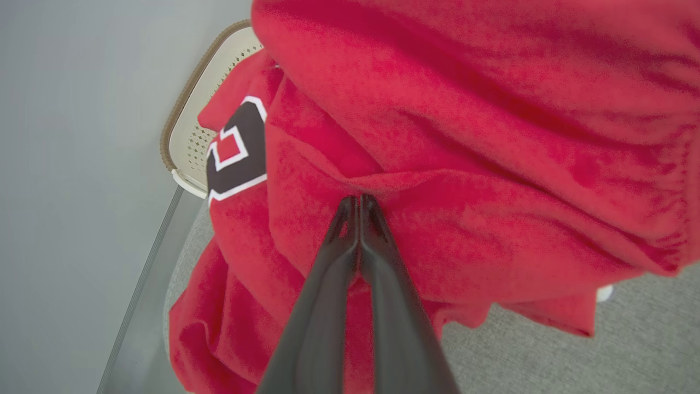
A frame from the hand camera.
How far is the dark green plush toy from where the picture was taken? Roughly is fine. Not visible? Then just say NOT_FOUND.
NOT_FOUND

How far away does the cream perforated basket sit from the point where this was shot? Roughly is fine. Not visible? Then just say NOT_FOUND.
About 473 millimetres.

